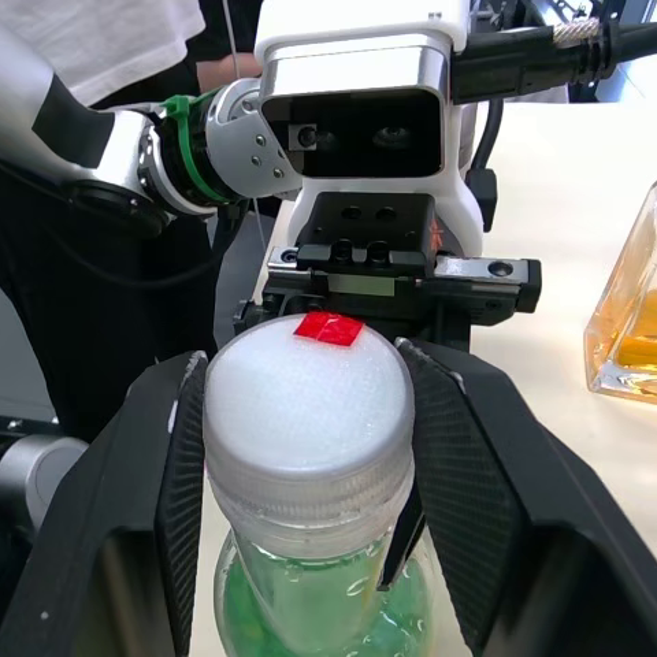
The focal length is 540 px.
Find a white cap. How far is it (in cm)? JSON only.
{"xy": [308, 418], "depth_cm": 8.6}
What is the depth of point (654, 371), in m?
0.29
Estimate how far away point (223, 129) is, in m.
0.26
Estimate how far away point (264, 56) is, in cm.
12.1
